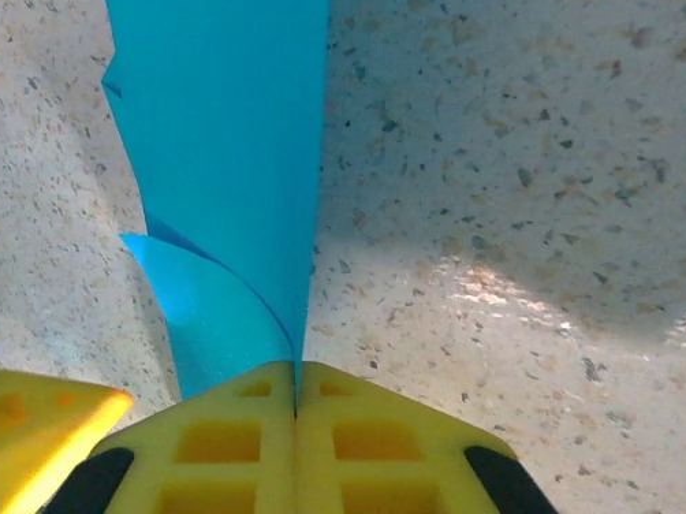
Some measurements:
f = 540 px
Relative to the gripper's current aim, how far over and up or down is the paper plane at <219, 63>?
Answer:
left: 1.7 centimeters; up: 4.5 centimeters
What is the projected distance from the fingertips to the paper plane at <219, 63> along the approach direction?
Answer:
roughly 5.3 centimeters
